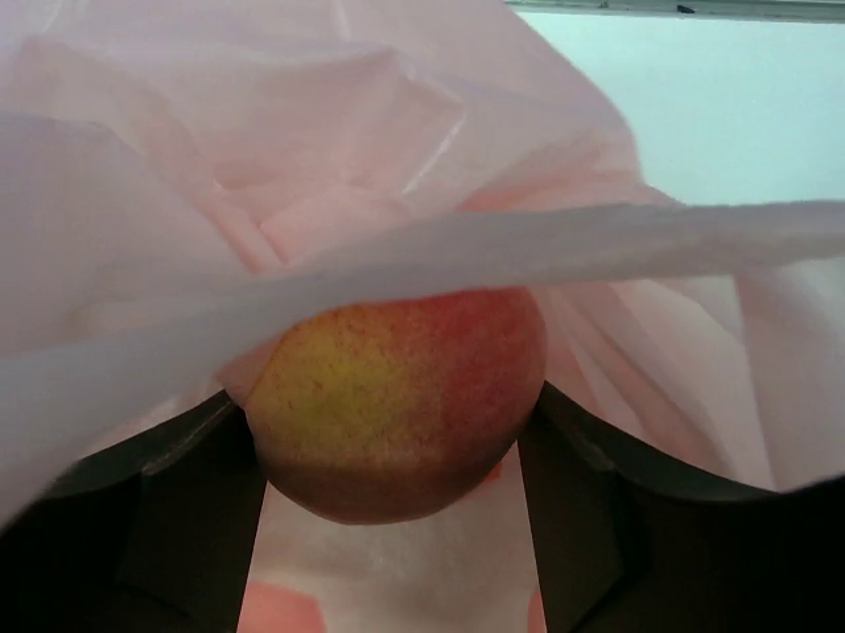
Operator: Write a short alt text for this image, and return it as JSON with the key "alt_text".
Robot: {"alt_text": "Red-and-yellow fruit between dark gripper fingers in a pale pink plastic bag"}
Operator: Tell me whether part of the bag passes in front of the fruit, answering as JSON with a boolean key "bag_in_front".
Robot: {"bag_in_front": true}
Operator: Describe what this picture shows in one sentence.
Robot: A red-and-yellow fruit, which looks like a peach or mango, sits between two dark gripper fingers inside a thin, pale pink plastic bag on a white surface.
